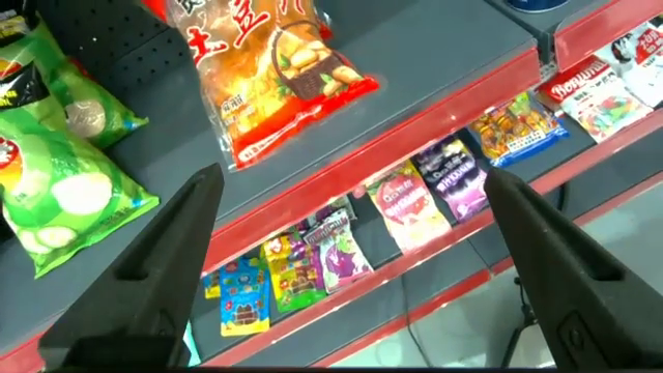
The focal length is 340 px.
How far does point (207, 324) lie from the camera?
0.764 m

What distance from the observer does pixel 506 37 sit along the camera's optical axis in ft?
1.125

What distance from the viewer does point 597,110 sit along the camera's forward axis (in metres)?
0.683

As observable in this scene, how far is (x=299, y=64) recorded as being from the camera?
335 millimetres

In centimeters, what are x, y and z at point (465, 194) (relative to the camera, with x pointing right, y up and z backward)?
(27.5, -0.2, -68.9)

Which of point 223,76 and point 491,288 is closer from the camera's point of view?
point 223,76

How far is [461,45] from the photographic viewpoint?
14.02 inches

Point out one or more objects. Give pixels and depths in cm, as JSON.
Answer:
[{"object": "red bags", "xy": [280, 62], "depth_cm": 33.4}]

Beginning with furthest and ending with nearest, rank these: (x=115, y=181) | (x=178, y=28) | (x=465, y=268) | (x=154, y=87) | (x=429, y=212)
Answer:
(x=465, y=268) > (x=429, y=212) > (x=154, y=87) > (x=115, y=181) > (x=178, y=28)

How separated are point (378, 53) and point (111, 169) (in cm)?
33.2

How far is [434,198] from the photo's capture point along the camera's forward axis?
71.1 centimetres

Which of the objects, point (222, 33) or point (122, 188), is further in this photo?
point (122, 188)

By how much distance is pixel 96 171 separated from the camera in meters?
0.365

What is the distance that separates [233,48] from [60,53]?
0.740 ft

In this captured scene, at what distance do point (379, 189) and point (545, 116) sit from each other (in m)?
0.374

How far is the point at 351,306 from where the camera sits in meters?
1.038

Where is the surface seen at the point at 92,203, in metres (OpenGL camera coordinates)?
(-0.256, -0.011, -0.361)

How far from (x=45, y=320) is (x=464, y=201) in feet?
2.213
